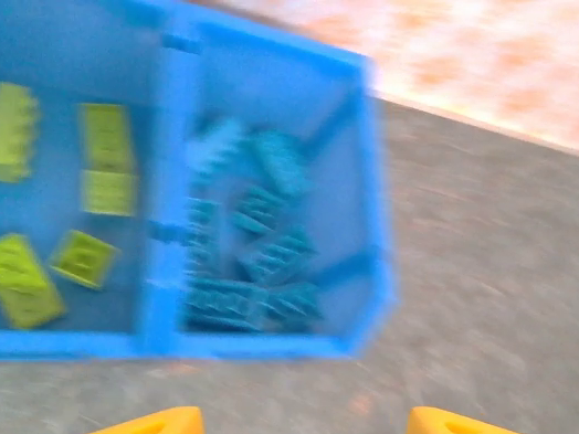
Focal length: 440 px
For a two-finger grasp, how wide is the small lime green lego at x=84, y=258 (millimeters)? Just the number. 36
